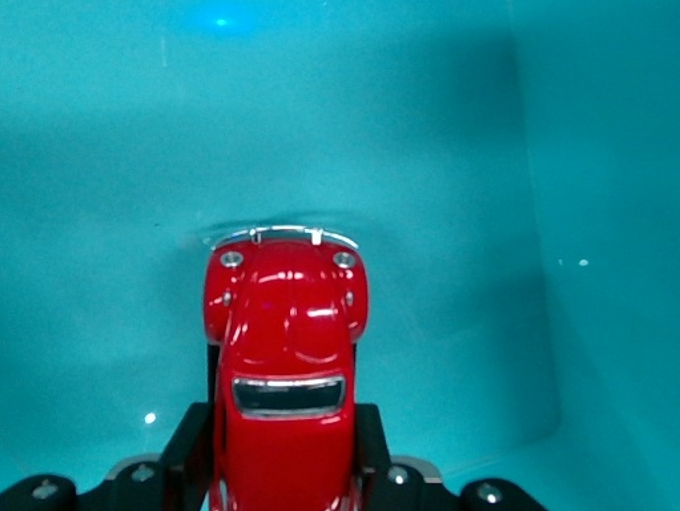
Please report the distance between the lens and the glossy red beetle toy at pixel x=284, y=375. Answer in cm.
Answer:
13.3 cm
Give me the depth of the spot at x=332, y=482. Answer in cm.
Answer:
13.7 cm
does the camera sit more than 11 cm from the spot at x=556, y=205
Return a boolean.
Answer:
true
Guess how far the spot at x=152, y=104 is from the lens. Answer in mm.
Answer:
146 mm
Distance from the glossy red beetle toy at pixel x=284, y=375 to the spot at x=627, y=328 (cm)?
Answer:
11.3 cm
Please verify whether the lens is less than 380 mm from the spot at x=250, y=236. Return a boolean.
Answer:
true
